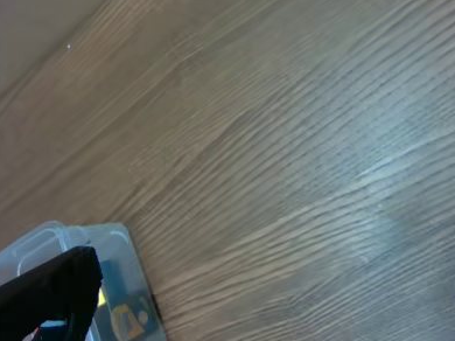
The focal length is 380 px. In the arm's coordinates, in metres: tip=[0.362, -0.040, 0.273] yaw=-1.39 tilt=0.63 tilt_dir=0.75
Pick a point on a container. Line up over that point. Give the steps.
Container: pixel (126, 317)
Where the gripper would land: (385, 193)
Offset right in the picture ~ -0.265 m
Offset up in the picture ~ -0.139 m
Picture right, in the arm's axes = (cos(yaw), sin(yaw)) = (cos(-1.39), sin(-1.39)) = (0.180, -0.984)
Picture up, in the arm's axes = (-sin(yaw), cos(yaw)) = (0.984, 0.180)
Move = offset right * picture right + offset up * picture up = -0.265 * (0.180, -0.984) + (-0.139) * (0.984, 0.180) = (-0.184, 0.236) m
Target = tip + move = (0.362, -0.040) + (-0.184, 0.236) = (0.178, 0.196) m
Length of the move = sqrt((-0.184)**2 + 0.236**2) = 0.299 m
Lined up before the move (within 0.02 m)? 0.299 >= 0.02, so no
